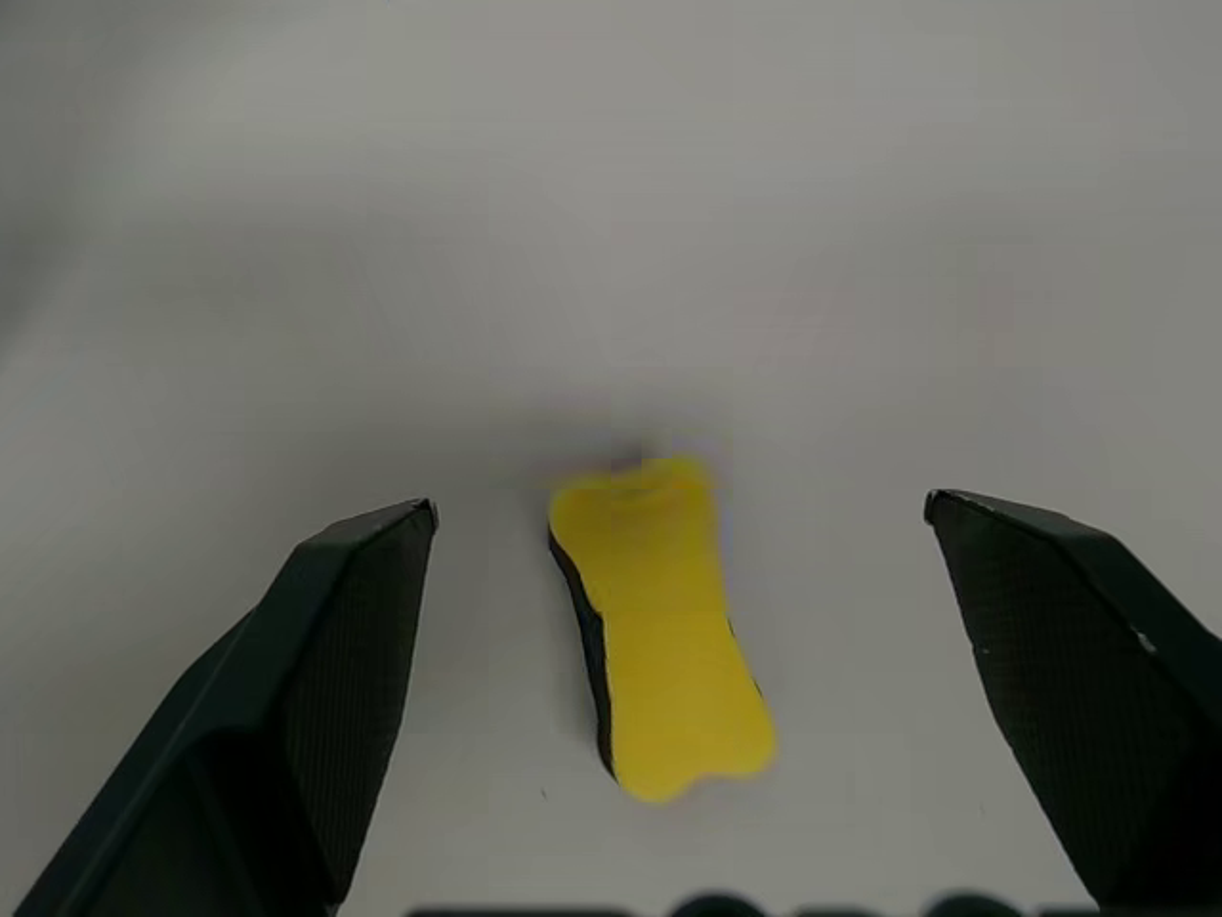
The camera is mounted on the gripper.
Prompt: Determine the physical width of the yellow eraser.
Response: Looks like 3.2 cm.

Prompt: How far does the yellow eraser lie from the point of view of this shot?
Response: Somewhere near 16.0 cm.

